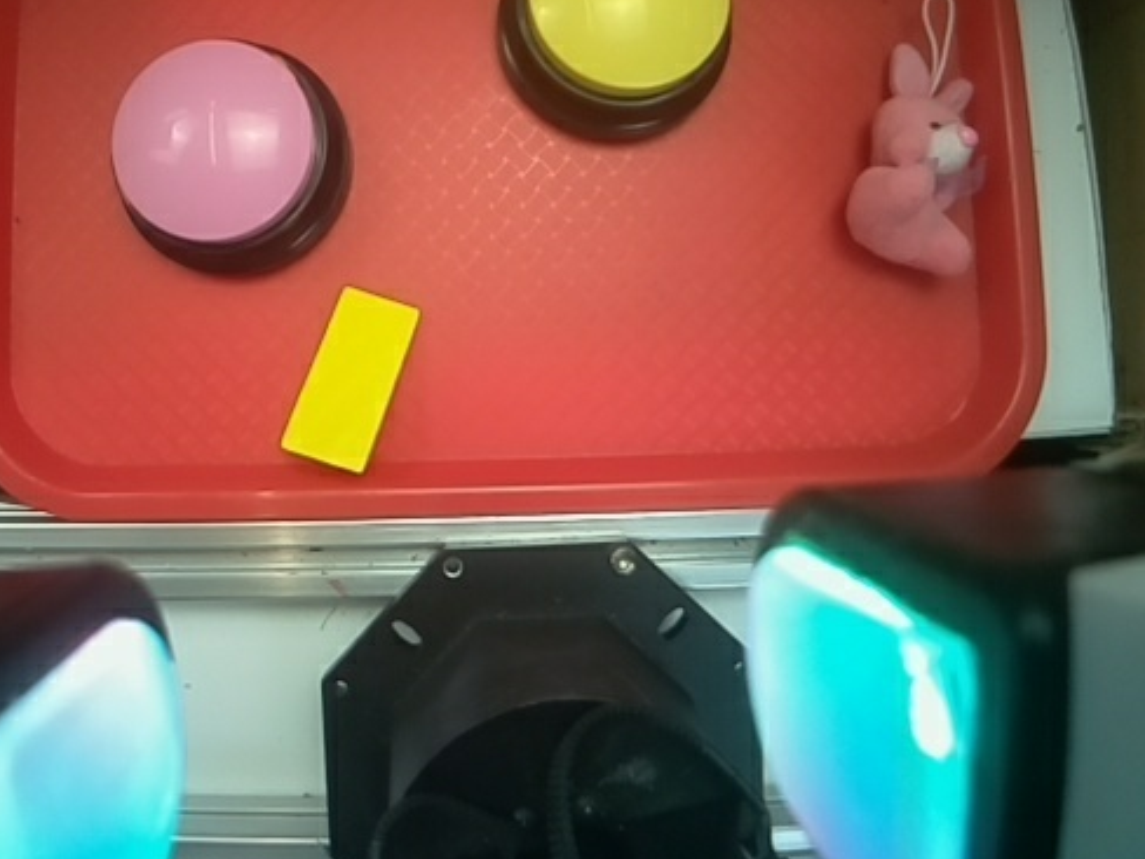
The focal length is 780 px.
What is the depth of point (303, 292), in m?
0.307
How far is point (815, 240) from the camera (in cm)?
31.3
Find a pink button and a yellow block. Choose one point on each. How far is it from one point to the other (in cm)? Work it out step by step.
Pink button: at (212, 139), depth ≈ 26.7 cm
Yellow block: at (336, 418), depth ≈ 28.4 cm
Offset across the image ≈ 10.7 cm
Depth offset = 28.4 - 26.7 = 1.7 cm
Distance = √(offset across the image² + depth offset²) = √(10.7² + 1.7²) = 10.8 cm
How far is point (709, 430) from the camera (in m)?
0.307
